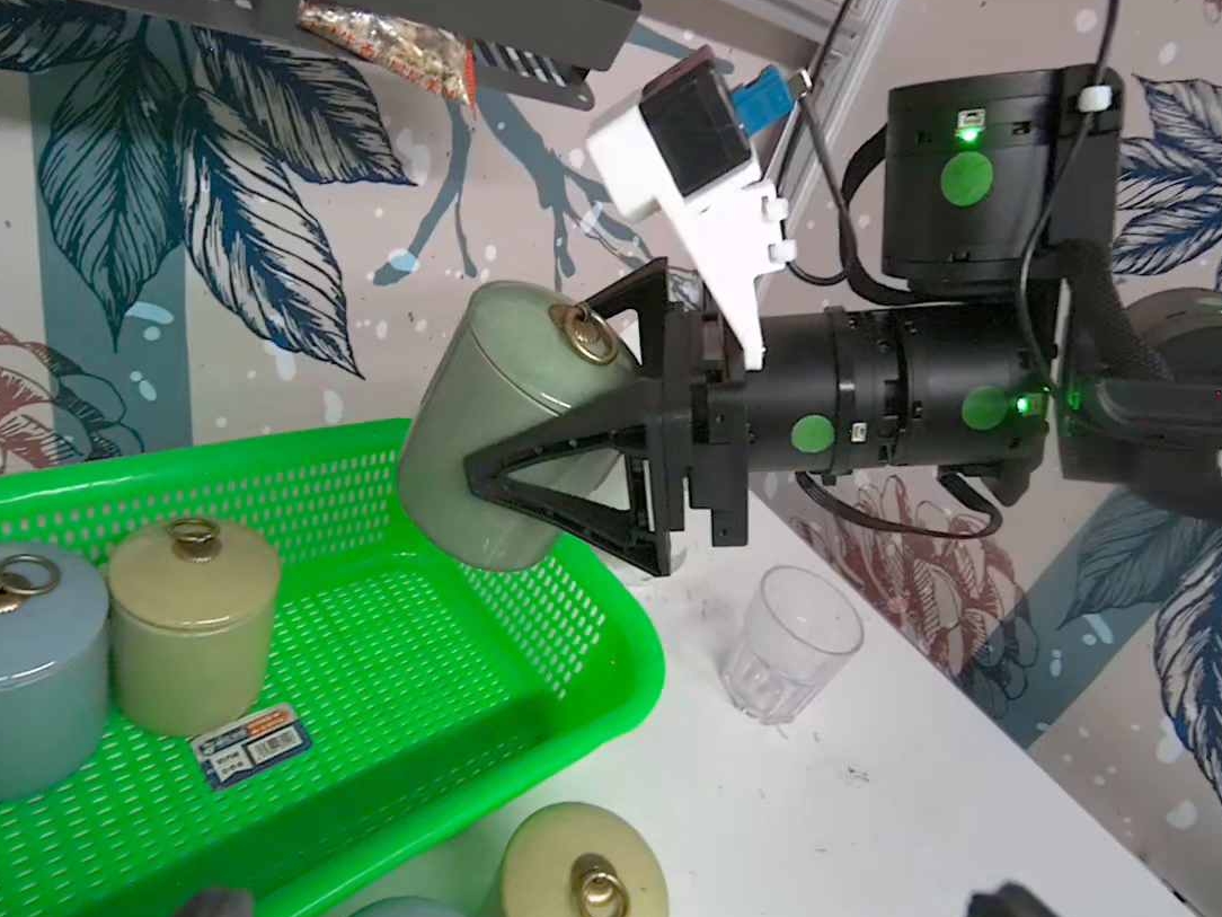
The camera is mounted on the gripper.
Asked to hand over the right-hand one of the two as seen in the picture, which would you give, the olive tea canister at (x=193, y=572) or the grey tea canister at (x=531, y=361)?
a. the grey tea canister
b. the olive tea canister
a. the grey tea canister
After rotating the image a quarter turn to the left, would the olive tea canister at (x=193, y=572) sit above or below the grey tea canister at (x=531, y=361)?
a. below
b. above
a. below
